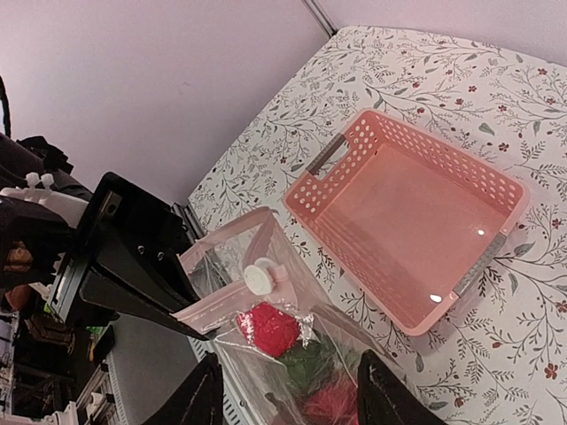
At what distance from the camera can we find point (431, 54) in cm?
53.0

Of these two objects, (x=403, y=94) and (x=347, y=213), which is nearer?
(x=347, y=213)

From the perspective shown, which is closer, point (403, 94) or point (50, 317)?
point (403, 94)

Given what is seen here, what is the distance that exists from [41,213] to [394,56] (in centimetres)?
70.5

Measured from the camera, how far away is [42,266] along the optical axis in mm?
112

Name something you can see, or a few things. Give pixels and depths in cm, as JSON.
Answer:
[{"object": "basket", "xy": [444, 155], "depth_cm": 36.5}]

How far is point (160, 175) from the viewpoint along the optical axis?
0.813 metres

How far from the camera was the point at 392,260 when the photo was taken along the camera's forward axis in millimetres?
400

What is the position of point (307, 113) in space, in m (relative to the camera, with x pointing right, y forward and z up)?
(0.054, 0.681, 0.228)

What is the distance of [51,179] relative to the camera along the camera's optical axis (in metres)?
0.133

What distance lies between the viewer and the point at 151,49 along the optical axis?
635 mm

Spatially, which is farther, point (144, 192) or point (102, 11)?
point (102, 11)

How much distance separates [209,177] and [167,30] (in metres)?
0.417

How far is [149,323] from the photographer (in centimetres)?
68.6

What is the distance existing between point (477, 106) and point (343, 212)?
29.8cm

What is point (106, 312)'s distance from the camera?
17.1cm

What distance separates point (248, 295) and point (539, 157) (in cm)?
43.9

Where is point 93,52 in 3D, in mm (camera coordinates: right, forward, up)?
(-465, 562, 386)
